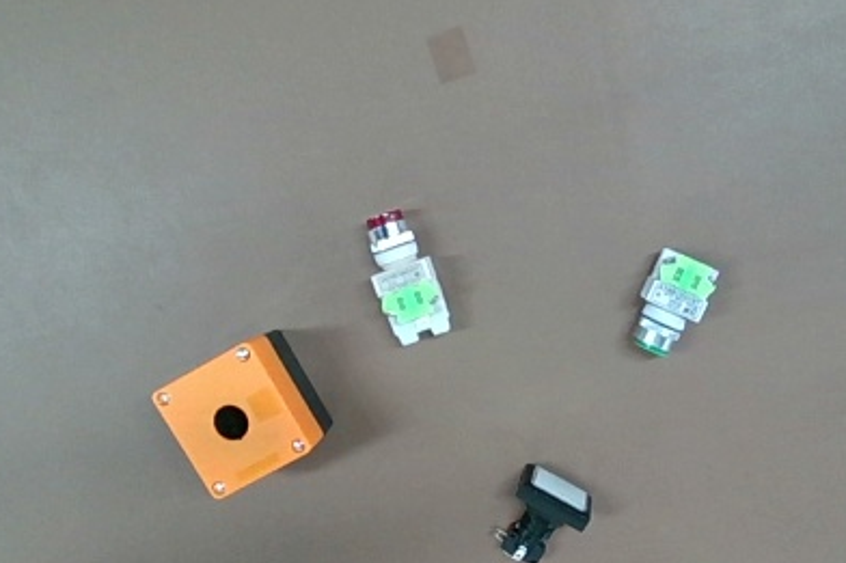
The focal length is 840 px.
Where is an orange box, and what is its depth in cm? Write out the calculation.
Pixel: (247, 413)
Edge pixels: (184, 449), (307, 380)
Span in pixels = sqrt((307 - 184)^2 + (449 - 380)^2) = 141 px
True span ≈ 8.6 cm
Distance = focal length * true span / span in pixels = 840 * 8.6 / 141 = 51.2 cm
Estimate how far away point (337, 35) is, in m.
0.52
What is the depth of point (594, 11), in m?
0.51
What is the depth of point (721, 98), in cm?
52.1
